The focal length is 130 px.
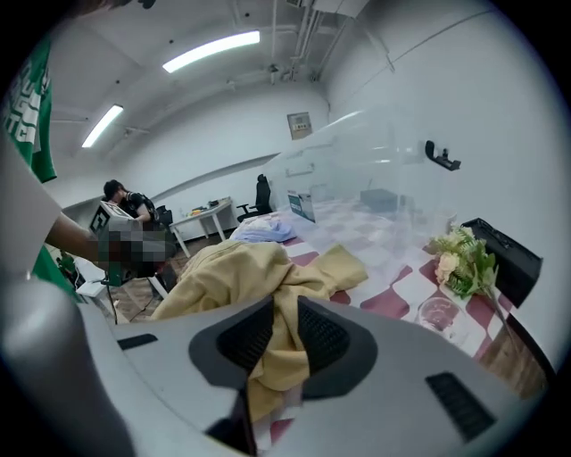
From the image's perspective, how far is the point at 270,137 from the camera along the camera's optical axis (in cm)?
235.6

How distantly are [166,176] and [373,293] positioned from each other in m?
3.901

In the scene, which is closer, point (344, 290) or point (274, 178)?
point (344, 290)

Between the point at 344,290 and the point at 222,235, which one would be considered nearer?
the point at 344,290

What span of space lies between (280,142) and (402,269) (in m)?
2.885

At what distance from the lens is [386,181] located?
0.420ft

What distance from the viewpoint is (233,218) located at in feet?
9.853

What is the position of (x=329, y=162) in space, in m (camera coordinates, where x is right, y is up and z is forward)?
(0.071, 0.111, 0.198)

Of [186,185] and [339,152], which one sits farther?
[186,185]

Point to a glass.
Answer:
[436,312]

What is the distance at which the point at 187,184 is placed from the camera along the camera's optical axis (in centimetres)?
259.9

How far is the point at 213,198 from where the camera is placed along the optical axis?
9.191 feet

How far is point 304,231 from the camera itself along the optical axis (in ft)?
1.439

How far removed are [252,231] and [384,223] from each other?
425 mm

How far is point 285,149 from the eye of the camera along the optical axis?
2476mm

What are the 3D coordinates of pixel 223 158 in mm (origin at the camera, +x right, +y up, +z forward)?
(-1270, 1506, 2432)

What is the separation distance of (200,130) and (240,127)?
34.27 inches

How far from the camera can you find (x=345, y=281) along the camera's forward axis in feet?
0.724
